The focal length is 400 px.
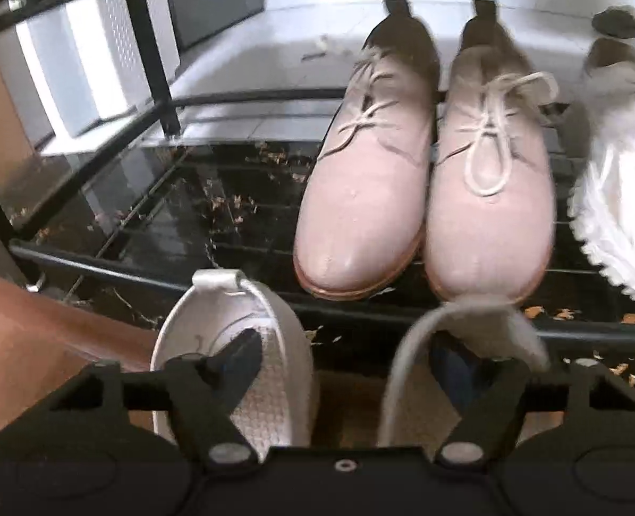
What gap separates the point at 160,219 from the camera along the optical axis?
386mm

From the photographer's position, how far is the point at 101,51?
0.539 m

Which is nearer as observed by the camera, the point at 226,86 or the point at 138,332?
the point at 138,332

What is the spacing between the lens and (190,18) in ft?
3.221

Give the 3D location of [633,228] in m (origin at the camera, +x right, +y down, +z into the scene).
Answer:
(0.183, -0.016, 0.177)

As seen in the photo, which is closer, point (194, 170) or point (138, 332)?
point (138, 332)

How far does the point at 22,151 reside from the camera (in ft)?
1.950

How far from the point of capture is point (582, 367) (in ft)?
0.241

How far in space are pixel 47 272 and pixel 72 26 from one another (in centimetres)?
46.3

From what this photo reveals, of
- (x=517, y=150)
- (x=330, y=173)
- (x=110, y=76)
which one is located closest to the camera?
(x=517, y=150)

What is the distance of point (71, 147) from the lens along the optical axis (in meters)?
0.607

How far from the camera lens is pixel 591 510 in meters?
0.037

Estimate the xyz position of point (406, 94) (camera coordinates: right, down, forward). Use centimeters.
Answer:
(5.4, -10.1, 22.7)

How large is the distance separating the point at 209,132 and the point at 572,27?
3.760 ft

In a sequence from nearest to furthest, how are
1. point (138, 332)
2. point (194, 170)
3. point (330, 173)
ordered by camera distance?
point (330, 173) < point (138, 332) < point (194, 170)

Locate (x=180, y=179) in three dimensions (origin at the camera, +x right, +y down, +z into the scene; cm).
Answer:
(-16.0, -8.9, 43.7)

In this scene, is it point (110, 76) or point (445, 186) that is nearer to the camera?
point (445, 186)

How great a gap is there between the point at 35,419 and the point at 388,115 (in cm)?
22.5

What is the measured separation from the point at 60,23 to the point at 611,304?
0.837 meters

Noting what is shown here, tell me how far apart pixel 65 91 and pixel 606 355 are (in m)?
0.842

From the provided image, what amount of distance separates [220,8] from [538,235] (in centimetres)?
130.2

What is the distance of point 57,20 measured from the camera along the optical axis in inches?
18.93

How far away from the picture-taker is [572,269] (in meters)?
0.258
